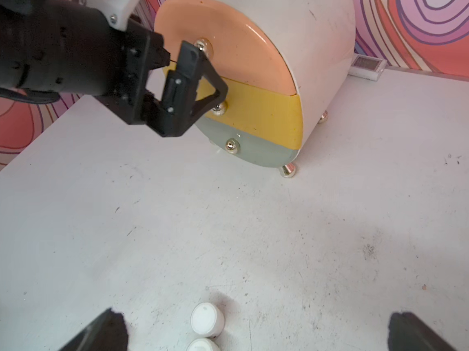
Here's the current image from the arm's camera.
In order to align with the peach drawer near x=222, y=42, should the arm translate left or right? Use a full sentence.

Aligning the TCP with the peach drawer near x=222, y=42 requires a shift to the left.

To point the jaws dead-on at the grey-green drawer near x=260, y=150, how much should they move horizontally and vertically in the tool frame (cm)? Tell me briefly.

Move 0.5 centimetres left and 6.7 centimetres down.

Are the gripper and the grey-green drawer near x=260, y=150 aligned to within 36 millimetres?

nope

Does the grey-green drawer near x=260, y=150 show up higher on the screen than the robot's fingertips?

Yep.

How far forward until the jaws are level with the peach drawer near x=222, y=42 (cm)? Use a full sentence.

The approach-axis offset between the TCP and the peach drawer near x=222, y=42 is 27.1 centimetres.

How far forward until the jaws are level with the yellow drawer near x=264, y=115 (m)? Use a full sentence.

Measured along the approach axis, the fingertips are short of the yellow drawer near x=264, y=115 by 0.277 metres.

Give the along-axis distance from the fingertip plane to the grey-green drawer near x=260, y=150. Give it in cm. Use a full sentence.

The forward offset of the grey-green drawer near x=260, y=150 from the gripper's fingertips along the tool axis is 31.4 centimetres.

